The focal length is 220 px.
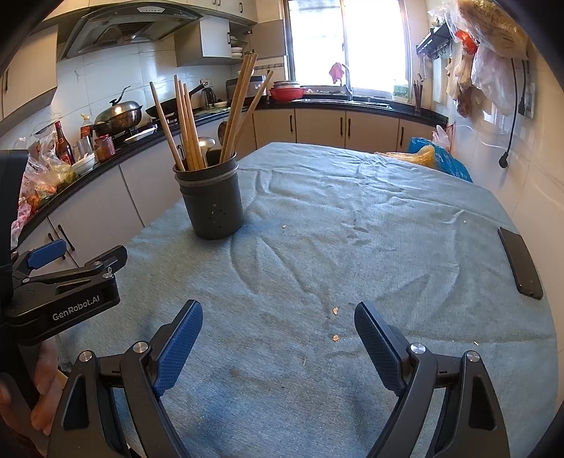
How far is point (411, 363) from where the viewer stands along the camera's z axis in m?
0.061

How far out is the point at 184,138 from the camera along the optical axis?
0.815 feet

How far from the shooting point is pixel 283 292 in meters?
0.213

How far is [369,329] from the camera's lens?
9.2 cm

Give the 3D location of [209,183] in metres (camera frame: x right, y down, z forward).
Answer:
(-0.077, -0.068, 0.230)

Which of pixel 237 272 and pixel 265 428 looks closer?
pixel 265 428

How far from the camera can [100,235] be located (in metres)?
0.699

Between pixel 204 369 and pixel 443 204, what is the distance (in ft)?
1.483

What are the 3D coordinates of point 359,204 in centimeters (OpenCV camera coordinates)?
(13.1, -6.3, 32.8)

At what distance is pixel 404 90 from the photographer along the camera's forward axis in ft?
4.223

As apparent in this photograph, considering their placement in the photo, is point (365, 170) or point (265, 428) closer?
point (265, 428)

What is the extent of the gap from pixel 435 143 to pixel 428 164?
1.269 ft

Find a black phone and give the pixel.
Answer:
(520,262)

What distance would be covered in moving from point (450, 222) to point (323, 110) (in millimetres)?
1326

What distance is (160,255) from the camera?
0.855 feet

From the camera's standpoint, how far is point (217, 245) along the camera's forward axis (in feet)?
0.899

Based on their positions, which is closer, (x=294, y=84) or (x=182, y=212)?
(x=182, y=212)

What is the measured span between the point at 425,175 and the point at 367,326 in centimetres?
50.6
